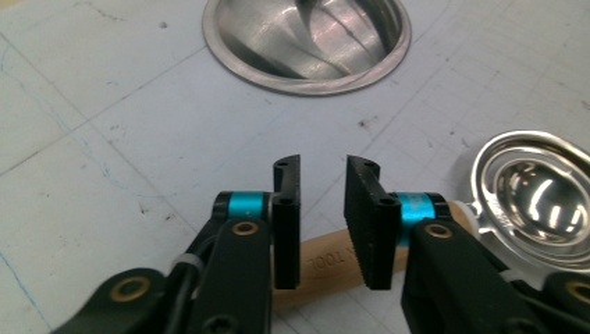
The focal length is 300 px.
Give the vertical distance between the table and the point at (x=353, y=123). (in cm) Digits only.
0

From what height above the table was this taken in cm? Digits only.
14

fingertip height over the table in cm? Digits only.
4

